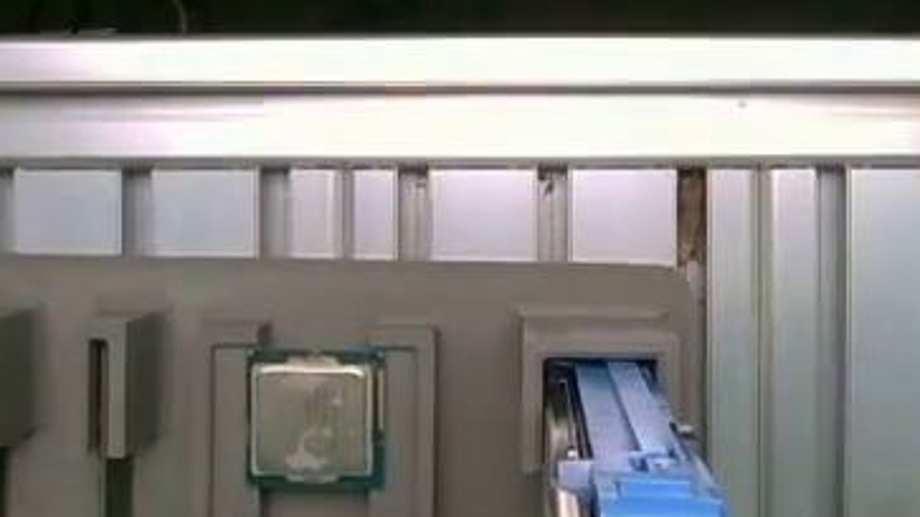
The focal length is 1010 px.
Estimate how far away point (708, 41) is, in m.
0.29
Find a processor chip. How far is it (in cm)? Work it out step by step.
Position in the image: (313, 401)
Opposite edges: (315, 353), (315, 487)
Apparent size = 487 - 353 = 134 px
Actual size ≈ 3.6 cm
Depth = focal length * actual size / apparent size = 1010 * 3.6 / 134 = 27.1 cm
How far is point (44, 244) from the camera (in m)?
0.28
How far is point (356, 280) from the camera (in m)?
0.28
